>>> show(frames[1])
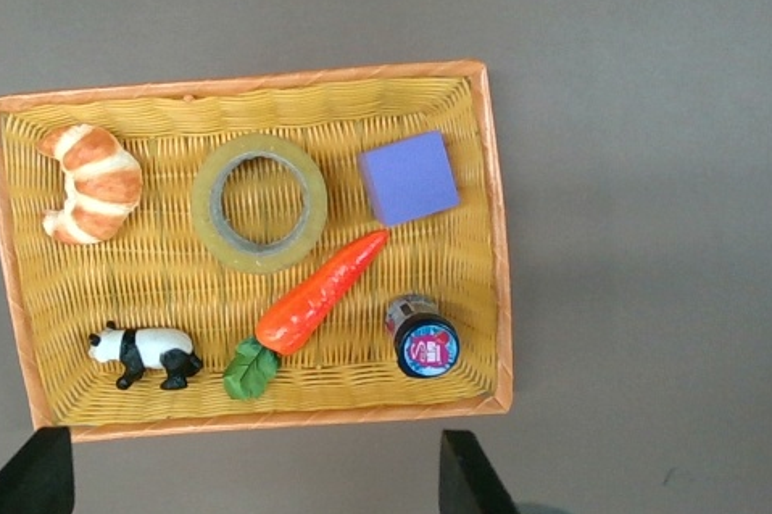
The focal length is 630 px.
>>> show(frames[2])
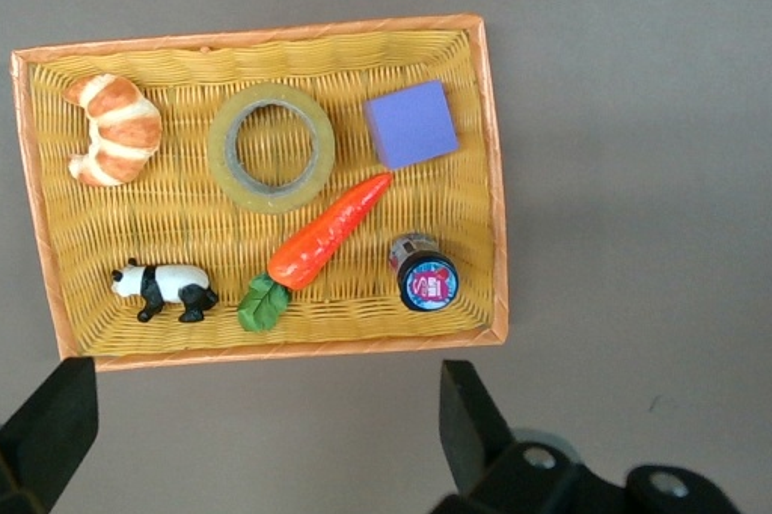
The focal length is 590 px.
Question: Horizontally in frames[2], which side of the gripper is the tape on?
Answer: left

